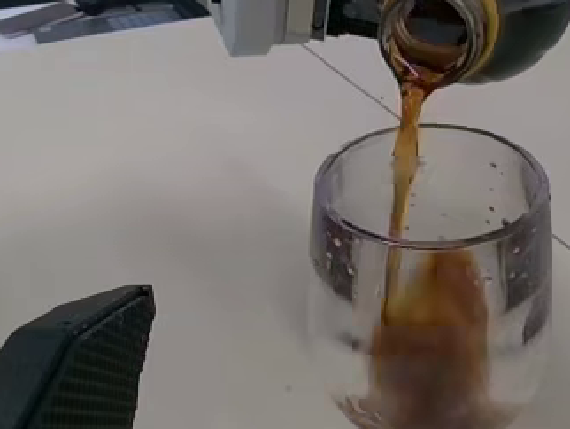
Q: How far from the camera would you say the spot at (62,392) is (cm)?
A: Approximately 7.0 centimetres.
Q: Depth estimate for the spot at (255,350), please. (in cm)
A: Approximately 34.0 centimetres.
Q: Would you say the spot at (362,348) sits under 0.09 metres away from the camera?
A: Nope.
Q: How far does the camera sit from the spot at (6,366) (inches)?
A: Approximately 2.9 inches.
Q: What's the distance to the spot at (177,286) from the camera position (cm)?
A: Approximately 38.3 centimetres.
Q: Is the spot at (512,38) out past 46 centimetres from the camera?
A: Nope.
